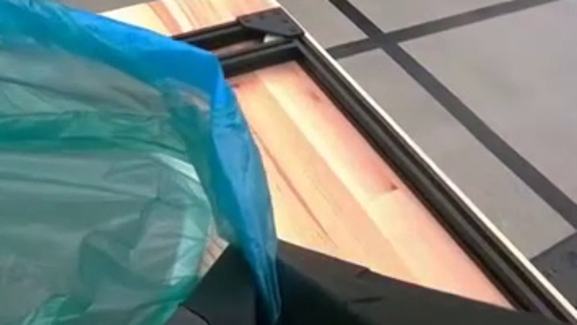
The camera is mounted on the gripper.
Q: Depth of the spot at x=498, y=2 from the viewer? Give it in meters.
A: 2.332 meters
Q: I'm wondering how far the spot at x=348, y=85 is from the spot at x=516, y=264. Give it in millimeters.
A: 236 millimeters
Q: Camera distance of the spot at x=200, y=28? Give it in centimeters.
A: 65.1 centimeters
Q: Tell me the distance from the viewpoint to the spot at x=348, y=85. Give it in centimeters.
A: 57.5 centimeters
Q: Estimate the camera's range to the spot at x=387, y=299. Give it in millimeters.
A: 67 millimeters
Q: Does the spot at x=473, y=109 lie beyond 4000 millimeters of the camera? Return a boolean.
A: false
